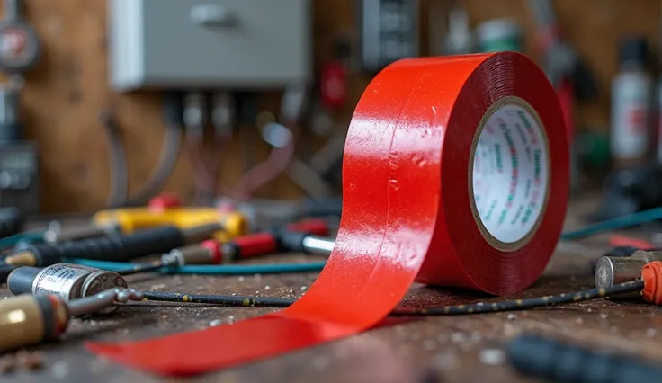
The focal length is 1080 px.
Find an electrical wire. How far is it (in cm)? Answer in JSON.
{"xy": [411, 312], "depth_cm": 39.9}
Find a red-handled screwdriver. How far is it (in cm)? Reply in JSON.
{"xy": [242, 247], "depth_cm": 52.5}
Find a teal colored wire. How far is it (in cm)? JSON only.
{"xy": [210, 268], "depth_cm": 47.8}
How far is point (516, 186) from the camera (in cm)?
46.5
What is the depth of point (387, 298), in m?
0.40
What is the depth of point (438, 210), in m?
0.40
